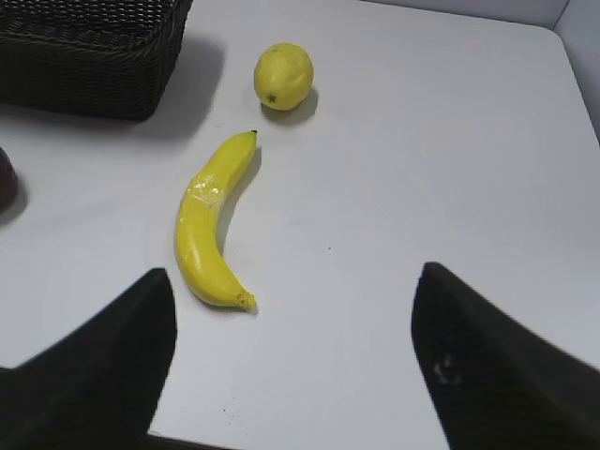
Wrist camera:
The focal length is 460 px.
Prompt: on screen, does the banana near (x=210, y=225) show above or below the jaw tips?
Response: above

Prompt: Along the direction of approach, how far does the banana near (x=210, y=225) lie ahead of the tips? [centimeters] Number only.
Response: 23.8

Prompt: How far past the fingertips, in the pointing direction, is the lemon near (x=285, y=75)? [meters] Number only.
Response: 0.367

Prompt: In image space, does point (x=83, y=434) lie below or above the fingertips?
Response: below

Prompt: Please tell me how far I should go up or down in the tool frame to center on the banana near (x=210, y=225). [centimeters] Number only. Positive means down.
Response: 9.5

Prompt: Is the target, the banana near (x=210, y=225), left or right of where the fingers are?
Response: left

